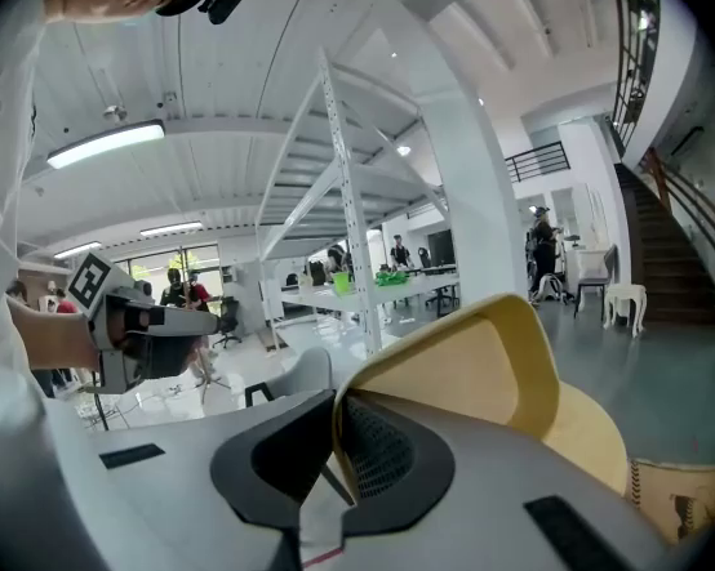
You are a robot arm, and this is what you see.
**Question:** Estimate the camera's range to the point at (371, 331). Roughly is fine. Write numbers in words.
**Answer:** Fifty-three centimetres.

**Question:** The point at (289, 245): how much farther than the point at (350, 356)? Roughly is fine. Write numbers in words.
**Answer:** Forty-six centimetres.

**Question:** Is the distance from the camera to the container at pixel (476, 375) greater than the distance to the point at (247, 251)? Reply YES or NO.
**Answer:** NO.

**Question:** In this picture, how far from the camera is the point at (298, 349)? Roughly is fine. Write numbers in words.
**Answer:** One hundred twenty-nine centimetres.

